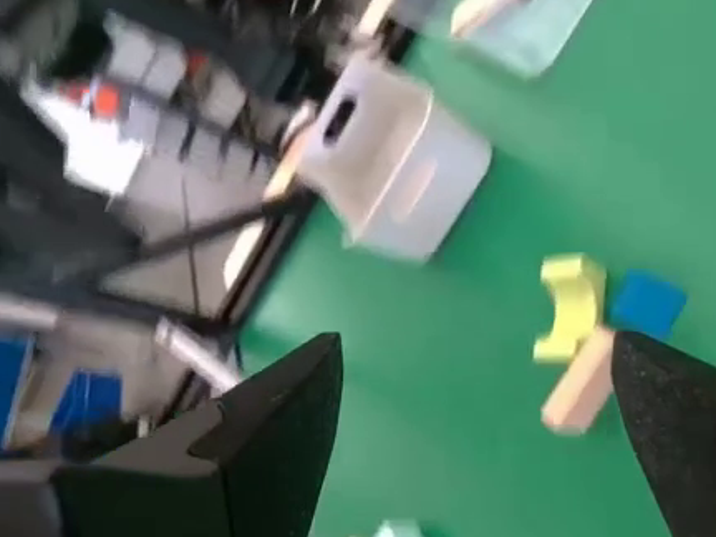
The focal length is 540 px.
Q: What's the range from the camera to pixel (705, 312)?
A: About 10.1in.
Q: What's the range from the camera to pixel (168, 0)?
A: About 20.3in.
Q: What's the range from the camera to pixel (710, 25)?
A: About 11.9in.
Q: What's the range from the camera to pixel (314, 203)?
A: About 27.2in.
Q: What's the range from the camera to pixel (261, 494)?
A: About 2.7in.
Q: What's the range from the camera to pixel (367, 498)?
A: About 17.3in.
